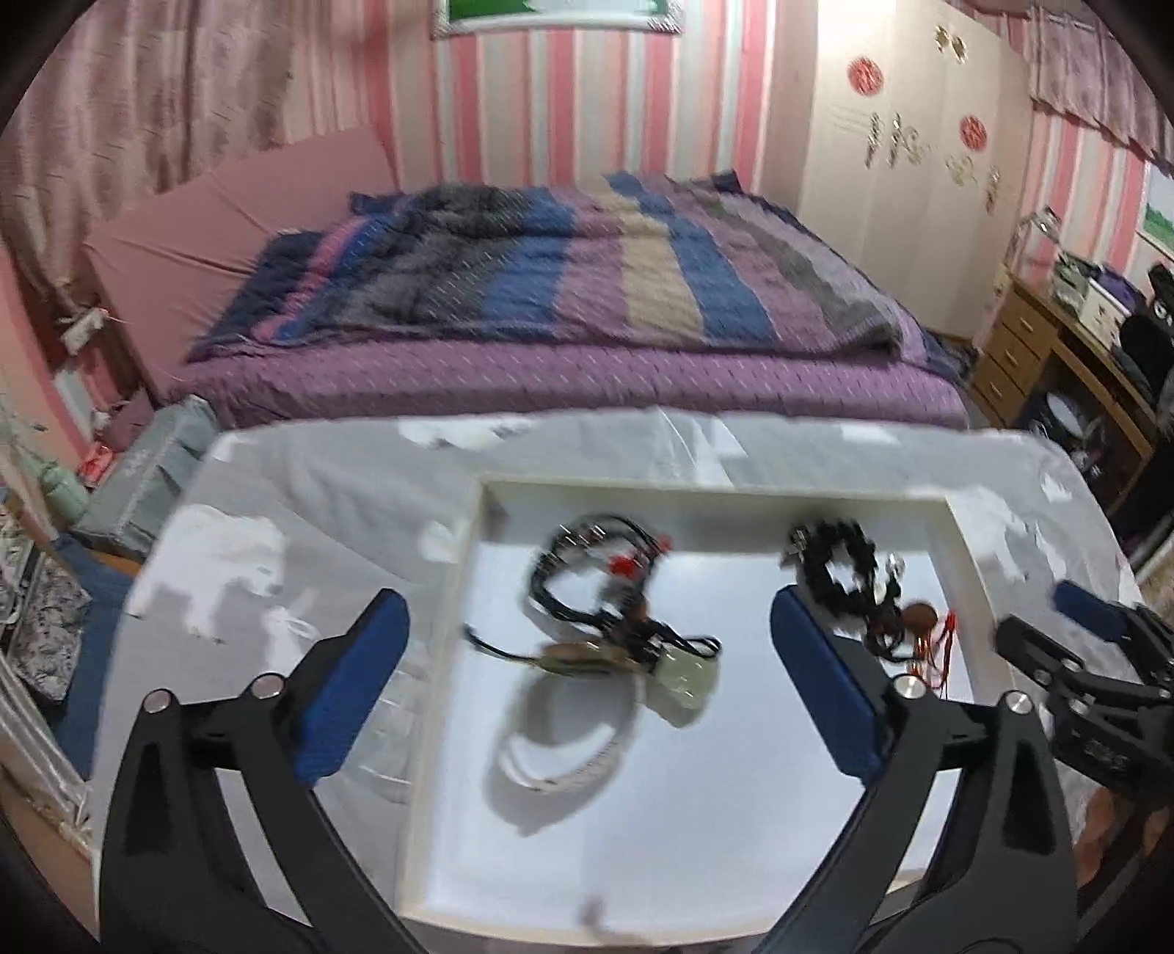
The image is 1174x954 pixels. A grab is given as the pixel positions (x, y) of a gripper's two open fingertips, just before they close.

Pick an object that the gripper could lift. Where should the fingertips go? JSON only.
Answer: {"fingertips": [[508, 592], [666, 609]]}

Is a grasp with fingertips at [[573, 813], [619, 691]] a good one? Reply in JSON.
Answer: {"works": false, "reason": "blocked"}

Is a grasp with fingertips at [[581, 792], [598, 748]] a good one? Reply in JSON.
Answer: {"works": false, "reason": "finger_hits_object"}

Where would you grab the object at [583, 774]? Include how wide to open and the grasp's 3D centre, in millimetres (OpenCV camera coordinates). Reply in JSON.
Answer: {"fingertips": [[578, 740], [619, 787]], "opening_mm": 31, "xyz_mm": [6, 137, 178]}

